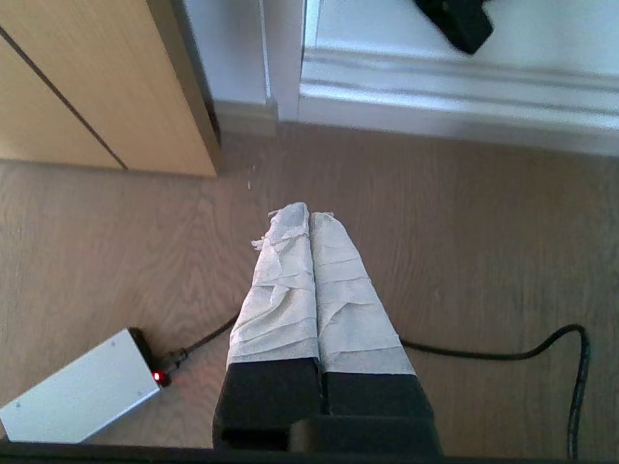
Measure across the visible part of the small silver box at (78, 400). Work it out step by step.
True size ≈ 9.6 cm
Edge pixels: (59, 370), (97, 430)
Size in the image = √((97 - 59)² + (430 - 370)²) = 71 px
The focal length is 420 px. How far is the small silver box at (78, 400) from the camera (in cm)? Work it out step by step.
Distance from the camera = focal length × true size / size in the image = 420 × 9.6 / 71 = 56.8 cm
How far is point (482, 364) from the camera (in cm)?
60.5
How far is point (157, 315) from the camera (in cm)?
62.8
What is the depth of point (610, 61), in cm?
65.2
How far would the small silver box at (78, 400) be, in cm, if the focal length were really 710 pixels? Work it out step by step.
Distance from the camera = focal length × true size / size in the image = 710 × 9.6 / 71 = 96.0 cm
